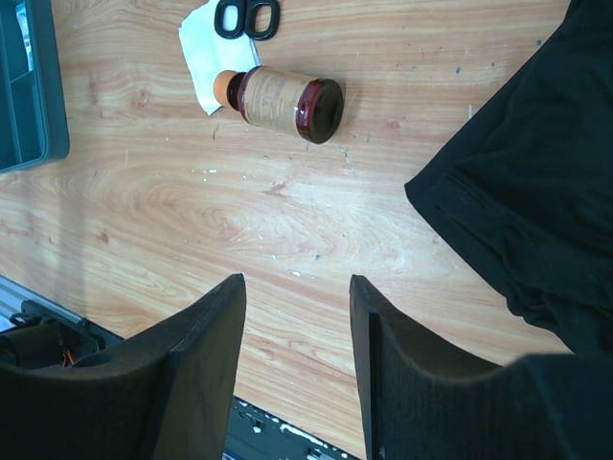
Measured from the camera, the closer of the surface at [507, 215] and the surface at [124, 349] is the surface at [124, 349].
Of the surface at [549, 434] and the surface at [467, 24], the more distant from the viewpoint is the surface at [467, 24].
For the surface at [597, 23] versus the surface at [60, 271], closer to the camera is the surface at [597, 23].
